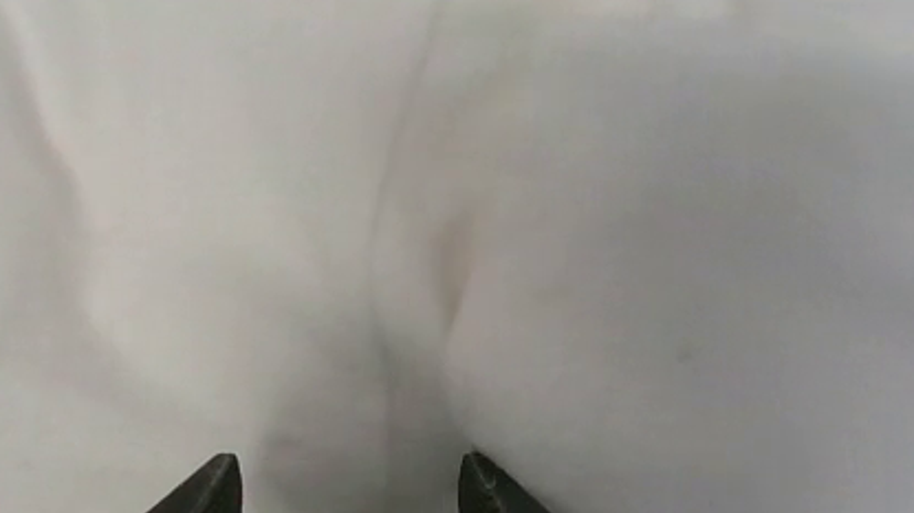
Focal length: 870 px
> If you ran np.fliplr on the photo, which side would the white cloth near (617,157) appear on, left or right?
left
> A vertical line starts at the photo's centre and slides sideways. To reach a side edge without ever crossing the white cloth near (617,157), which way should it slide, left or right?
left
